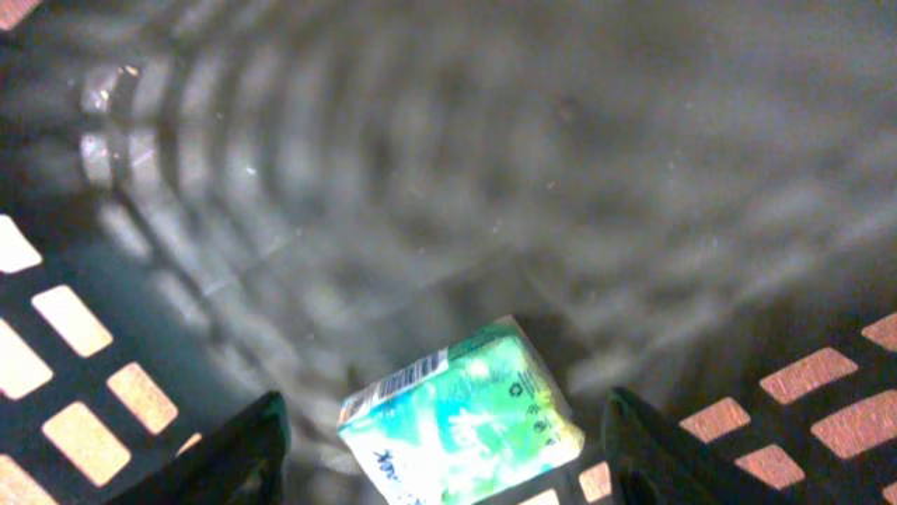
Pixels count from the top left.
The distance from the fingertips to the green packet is 2.7 in.
